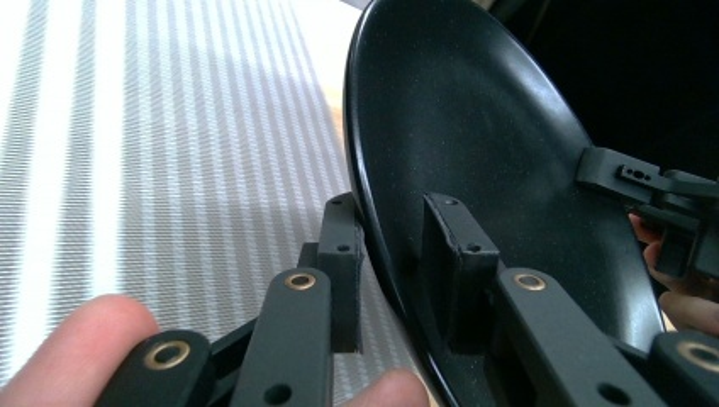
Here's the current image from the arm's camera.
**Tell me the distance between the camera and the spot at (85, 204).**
0.168 meters

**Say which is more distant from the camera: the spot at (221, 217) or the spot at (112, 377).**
the spot at (221, 217)

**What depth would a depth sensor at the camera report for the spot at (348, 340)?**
0.078 meters

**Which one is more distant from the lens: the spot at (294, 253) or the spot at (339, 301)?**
the spot at (294, 253)

